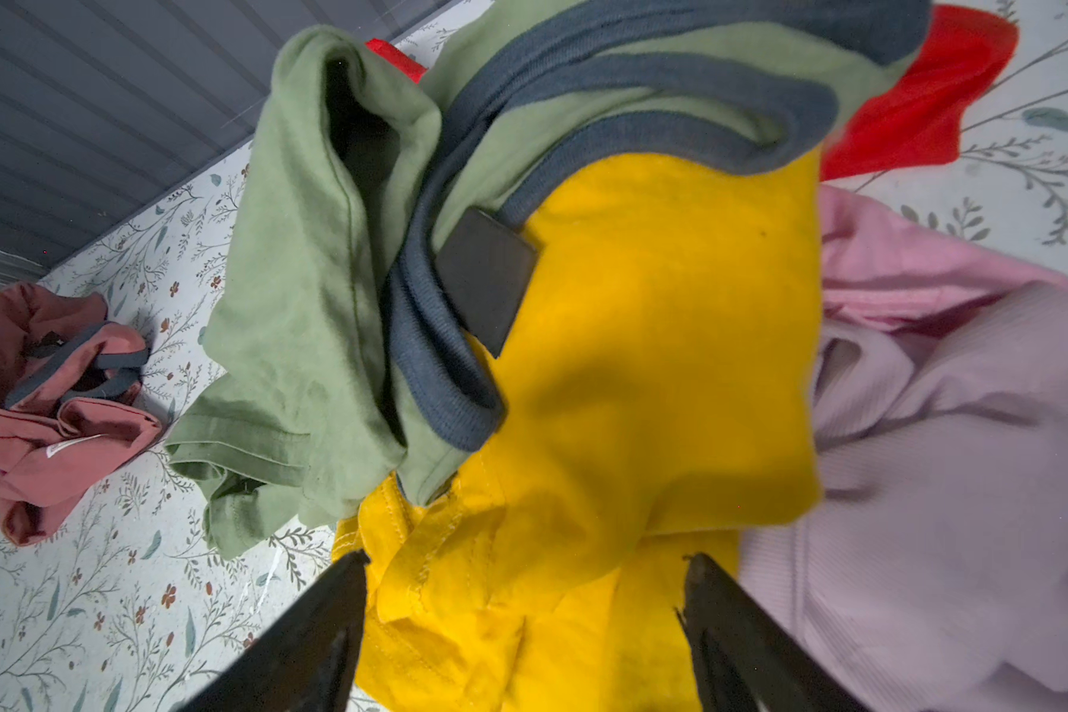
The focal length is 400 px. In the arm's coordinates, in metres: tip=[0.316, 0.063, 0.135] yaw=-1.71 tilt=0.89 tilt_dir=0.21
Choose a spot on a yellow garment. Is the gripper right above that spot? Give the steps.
Yellow garment: at (647, 451)
Going straight down, the gripper lands at: (571, 554)
Offset right in the picture ≈ 0.029 m
Offset up in the picture ≈ 0.027 m
Picture right, in the arm's axes = (cos(yaw), sin(yaw)) = (cos(-1.71), sin(-1.71)) = (-0.139, -0.990)
Picture up, in the arm's axes = (-sin(yaw), cos(yaw)) = (0.990, -0.139)
Move = offset right * picture right + offset up * picture up = 0.029 * (-0.139, -0.990) + 0.027 * (0.990, -0.139) = (0.023, -0.032) m
Goal = tip + move = (0.316, 0.063) + (0.023, -0.032) = (0.339, 0.031) m
Distance to move = sqrt(0.023^2 + (-0.032)^2) = 0.039 m
Lined up (within 0.02 m)? 0.039 >= 0.02, so no
